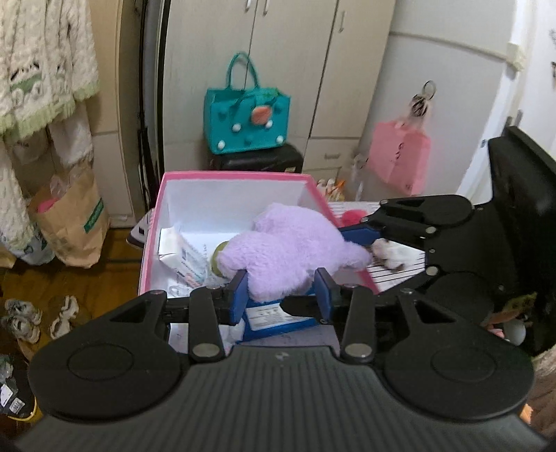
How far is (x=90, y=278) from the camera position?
924 millimetres

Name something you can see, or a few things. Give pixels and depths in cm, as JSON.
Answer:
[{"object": "green ball", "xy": [220, 259], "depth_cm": 16.1}, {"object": "open pink storage box", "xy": [149, 243], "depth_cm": 21.4}, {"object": "white-and-brown plush", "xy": [391, 256], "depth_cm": 37.3}, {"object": "purple plush toy", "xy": [288, 250], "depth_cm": 16.9}]

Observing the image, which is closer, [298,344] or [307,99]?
[298,344]

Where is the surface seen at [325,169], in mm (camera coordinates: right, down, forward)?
(252, -248, 1405)

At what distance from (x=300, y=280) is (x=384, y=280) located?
0.894 ft

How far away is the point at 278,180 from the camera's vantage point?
1.176 ft

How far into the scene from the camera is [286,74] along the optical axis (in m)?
0.967

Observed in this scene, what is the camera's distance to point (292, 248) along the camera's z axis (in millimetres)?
171

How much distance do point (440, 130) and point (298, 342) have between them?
1.010 meters

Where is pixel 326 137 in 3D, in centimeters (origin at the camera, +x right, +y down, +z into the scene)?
(23.7, -39.3, 126.7)

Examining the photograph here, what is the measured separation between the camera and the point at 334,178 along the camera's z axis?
57.36 inches

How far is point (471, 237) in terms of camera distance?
135mm

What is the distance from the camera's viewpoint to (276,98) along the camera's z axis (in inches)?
31.50

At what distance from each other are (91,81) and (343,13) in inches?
40.82

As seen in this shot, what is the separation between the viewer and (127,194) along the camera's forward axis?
3.581 ft

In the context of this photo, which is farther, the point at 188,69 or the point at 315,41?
the point at 315,41

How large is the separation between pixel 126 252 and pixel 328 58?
50.92 inches

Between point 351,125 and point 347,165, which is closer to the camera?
point 351,125
